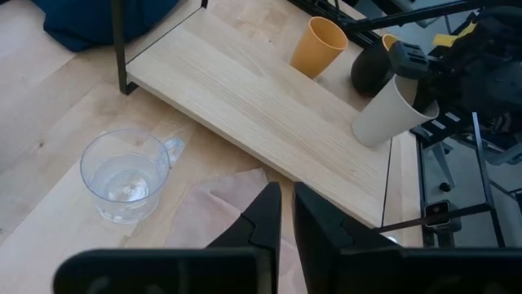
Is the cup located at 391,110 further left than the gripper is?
No.
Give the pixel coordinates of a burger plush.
I don't see the burger plush anywhere in the frame.
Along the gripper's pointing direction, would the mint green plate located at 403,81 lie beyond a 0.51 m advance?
I can't answer that: there isn't a mint green plate in the photo.
